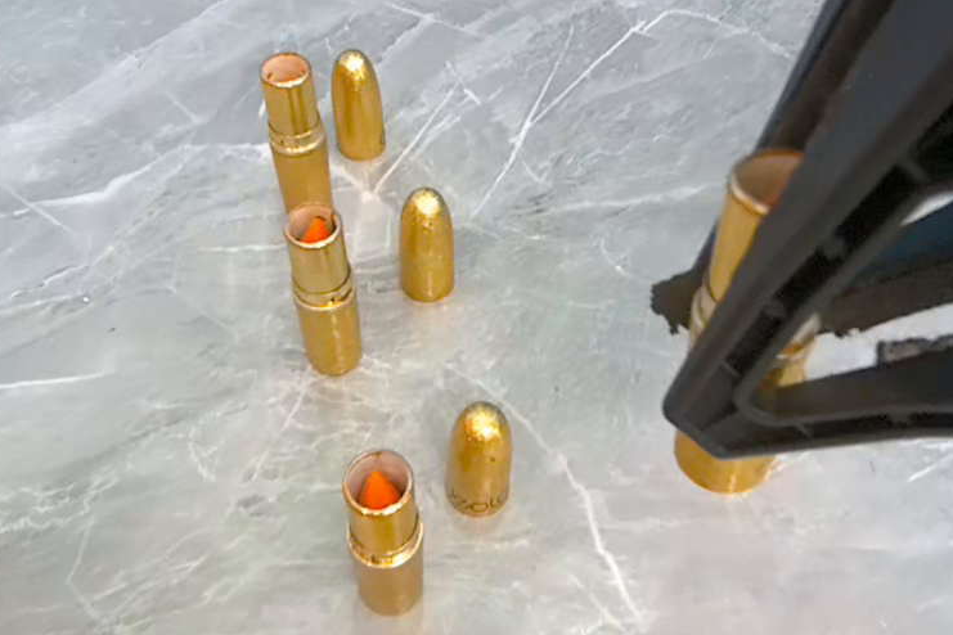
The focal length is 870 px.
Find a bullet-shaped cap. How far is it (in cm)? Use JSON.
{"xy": [350, 82], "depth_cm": 31.6}
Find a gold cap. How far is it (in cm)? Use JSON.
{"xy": [479, 436], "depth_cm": 23.4}
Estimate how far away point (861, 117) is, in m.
0.097
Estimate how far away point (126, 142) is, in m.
0.339
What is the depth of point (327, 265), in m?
0.244
